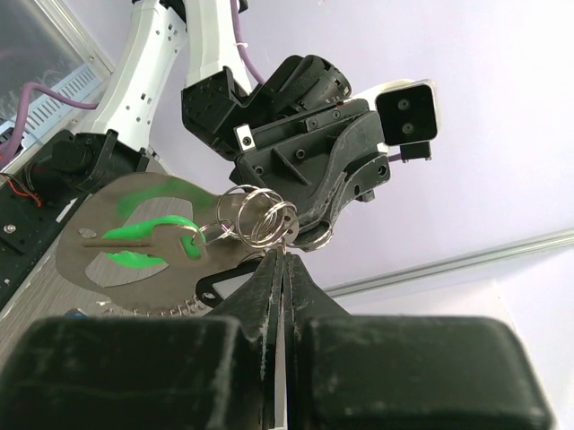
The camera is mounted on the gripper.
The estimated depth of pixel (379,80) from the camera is 65 centimetres.
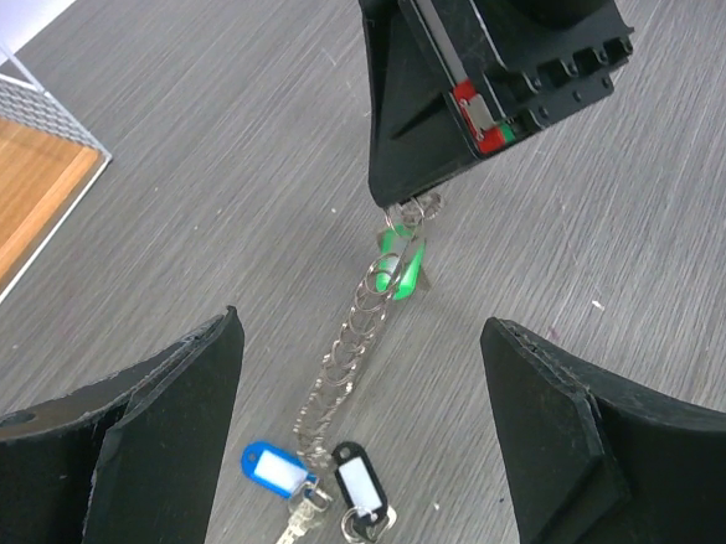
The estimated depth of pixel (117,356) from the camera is 34 centimetres.
